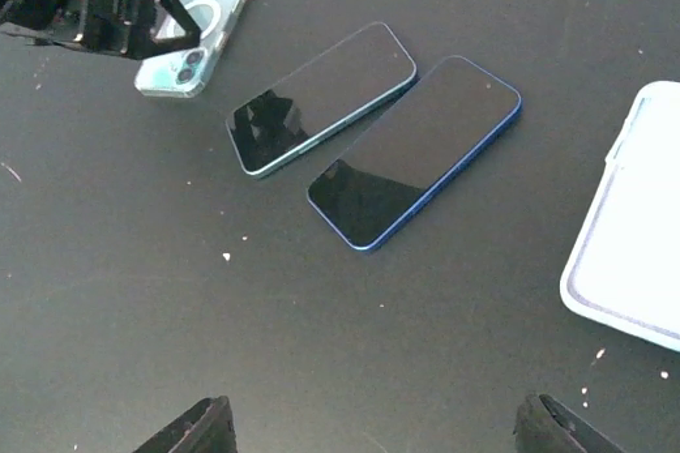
**Should the jaws be shifted right to match up with the phone case located at (651, 270)?
Options: No | Yes**
Yes

**With 30 cm more along my pointing direction, would I still be short of the phone case located at (651, 270)?
Options: Yes | No**
No

